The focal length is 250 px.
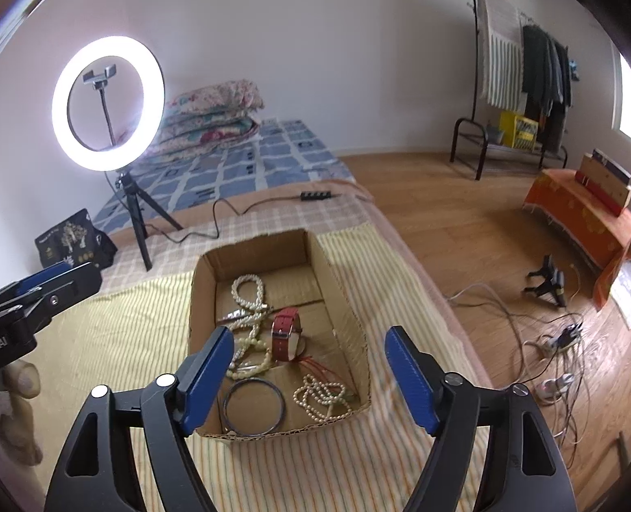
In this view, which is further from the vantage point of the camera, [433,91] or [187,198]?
[433,91]

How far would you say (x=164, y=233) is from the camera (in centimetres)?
51.1

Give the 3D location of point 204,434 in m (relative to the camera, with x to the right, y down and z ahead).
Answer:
(-0.096, 0.155, 0.161)

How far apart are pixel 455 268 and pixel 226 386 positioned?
836 mm

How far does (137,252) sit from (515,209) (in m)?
1.711

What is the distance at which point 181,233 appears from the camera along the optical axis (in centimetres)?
50.3

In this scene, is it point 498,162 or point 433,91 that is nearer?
point 433,91

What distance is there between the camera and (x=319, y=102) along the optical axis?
1.404m

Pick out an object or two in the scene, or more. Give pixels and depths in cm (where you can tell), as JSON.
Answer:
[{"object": "shallow cardboard box", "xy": [343, 302], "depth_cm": 26.9}, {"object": "pearl necklace", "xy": [249, 292]}, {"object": "red-strapped watch", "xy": [285, 332], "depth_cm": 24.3}, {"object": "dark bangle", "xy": [254, 405]}, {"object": "power strip", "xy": [562, 338]}, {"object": "tripod", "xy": [132, 189], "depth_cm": 38.7}]

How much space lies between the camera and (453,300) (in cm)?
70.7

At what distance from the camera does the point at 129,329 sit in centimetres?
31.1

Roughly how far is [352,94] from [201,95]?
98.9cm

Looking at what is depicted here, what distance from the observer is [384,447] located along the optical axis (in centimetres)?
18.9

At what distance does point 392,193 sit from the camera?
1240 mm

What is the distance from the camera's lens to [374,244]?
41.2 centimetres

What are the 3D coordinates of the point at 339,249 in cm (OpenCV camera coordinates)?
(4.0, -1.1, 41.3)

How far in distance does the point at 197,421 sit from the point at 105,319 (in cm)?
43.3

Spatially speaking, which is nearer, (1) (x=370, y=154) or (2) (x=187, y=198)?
(2) (x=187, y=198)
